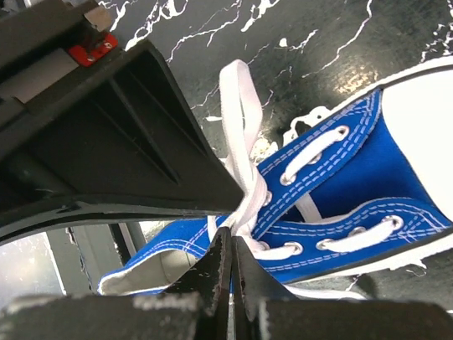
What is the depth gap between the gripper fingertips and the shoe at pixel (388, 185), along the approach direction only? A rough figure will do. 0.02 metres ahead.
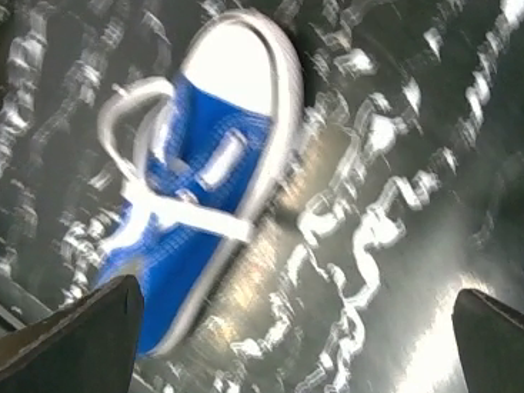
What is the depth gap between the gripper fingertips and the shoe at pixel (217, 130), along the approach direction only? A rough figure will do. 0.19 metres ahead.
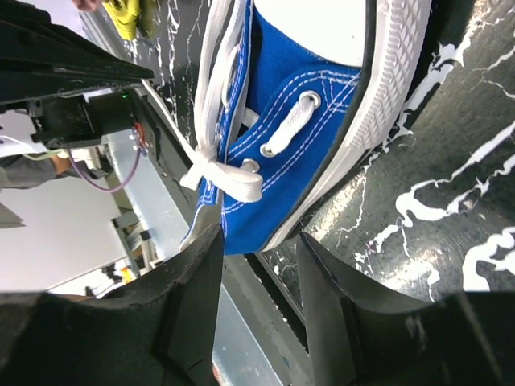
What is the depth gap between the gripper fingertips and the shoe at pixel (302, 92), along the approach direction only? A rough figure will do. 0.04 metres ahead.
